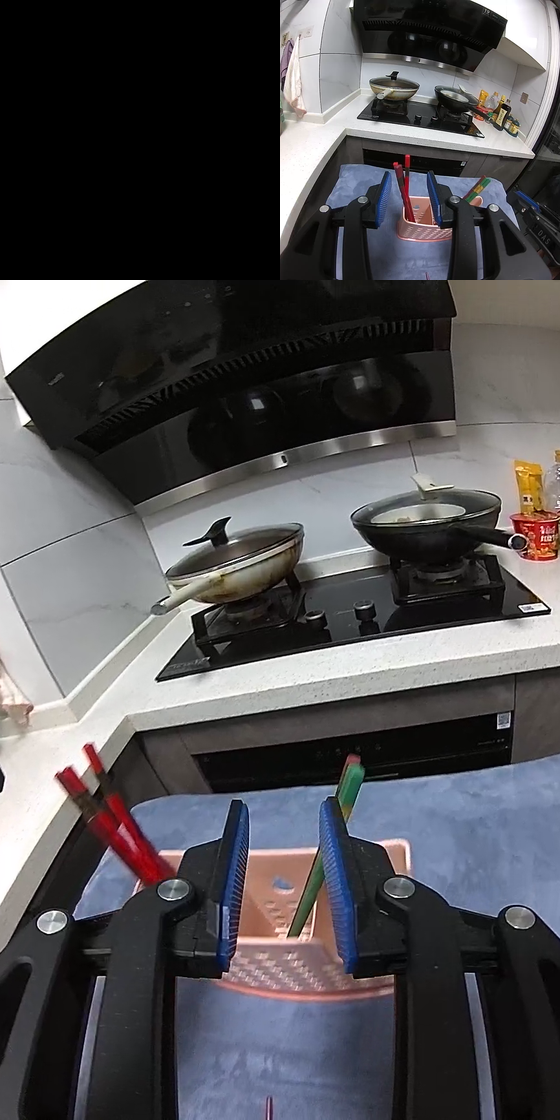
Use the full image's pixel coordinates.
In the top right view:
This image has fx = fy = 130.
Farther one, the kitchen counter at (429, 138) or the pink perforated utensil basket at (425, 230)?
kitchen counter
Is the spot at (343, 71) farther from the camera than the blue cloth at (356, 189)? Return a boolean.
true
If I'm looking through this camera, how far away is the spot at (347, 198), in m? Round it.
0.34
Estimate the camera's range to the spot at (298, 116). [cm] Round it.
49
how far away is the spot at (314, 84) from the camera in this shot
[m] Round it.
0.43
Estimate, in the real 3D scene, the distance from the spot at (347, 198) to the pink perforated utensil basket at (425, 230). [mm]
265
